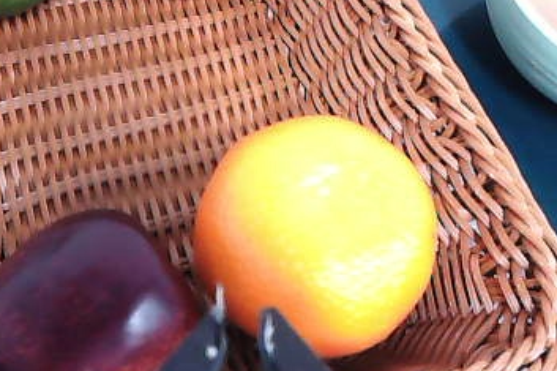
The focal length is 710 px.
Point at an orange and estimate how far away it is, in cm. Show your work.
Location: (314, 228)
Opposite edges: (203, 197), (430, 268)
Apparent size = sqrt((430 - 203)**2 + (268 - 197)**2) = 238 px
Physical size ~ 7.2 cm
Depth = focal length * physical size / apparent size = 710 * 7.2 / 238 = 21.5 cm
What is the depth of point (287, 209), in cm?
20.9
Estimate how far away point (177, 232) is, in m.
0.27
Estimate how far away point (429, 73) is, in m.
0.24
